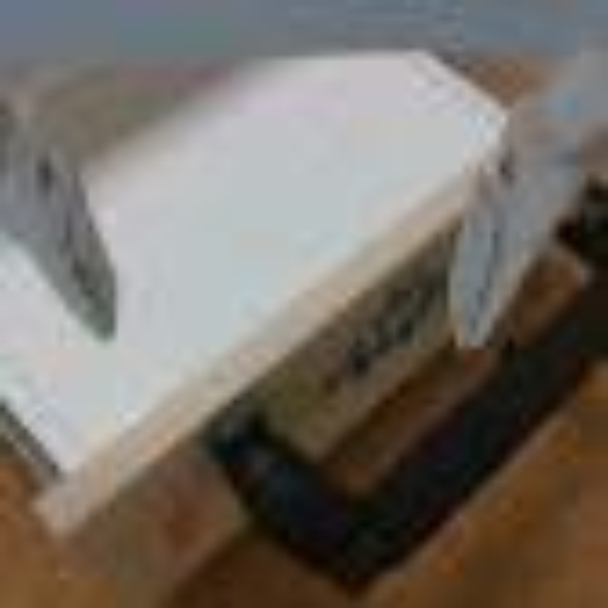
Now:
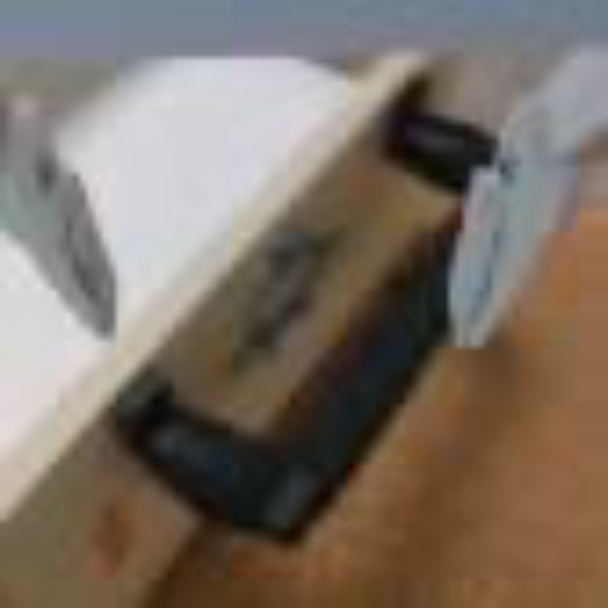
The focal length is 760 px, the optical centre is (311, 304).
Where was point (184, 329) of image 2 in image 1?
[287, 362]
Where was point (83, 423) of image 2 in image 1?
[176, 438]
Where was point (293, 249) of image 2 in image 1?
[407, 289]
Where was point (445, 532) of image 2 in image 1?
[495, 577]
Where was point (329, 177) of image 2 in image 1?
[460, 227]
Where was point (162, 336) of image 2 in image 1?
[265, 367]
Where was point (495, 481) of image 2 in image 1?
[558, 540]
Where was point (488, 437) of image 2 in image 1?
[561, 494]
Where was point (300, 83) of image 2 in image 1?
[453, 99]
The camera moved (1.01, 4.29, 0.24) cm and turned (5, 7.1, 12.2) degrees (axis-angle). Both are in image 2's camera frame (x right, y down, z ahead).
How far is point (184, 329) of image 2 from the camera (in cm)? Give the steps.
Match in image 1: (287, 362)
Lens distortion: small
Corrected for the turn = (287, 362) rotated by (-5, -7.1, -12.2) degrees = (212, 444)
Disparity in y = 444 − 329 = 115 px
Pixels from centre = 444 − 304 = 140 px
Depth = (focal length × move down − pixels from centre × move ahead) / disparity = (760 × 4.29 − 140 × 0.24) / 115 = (3260.4 − 33.6) / 115 = 3226.8 / 115 = 28.1 cm
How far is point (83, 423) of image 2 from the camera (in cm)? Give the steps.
Match in image 1: (176, 438)
Lens distortion: small
Corrected for the turn = (176, 438) rotated by (-5, -7.1, -12.2) degrees = (113, 549)
Disparity in y = 549 − 423 = 126 px
Pixels from centre = 549 − 304 = 245 px
Depth = (focal length × move down − pixels from centre × move ahead) / disparity = (760 × 4.29 − 245 × 0.24) / 126 = (3260.4 − 58.8) / 126 = 3201.6 / 126 = 25.4 cm
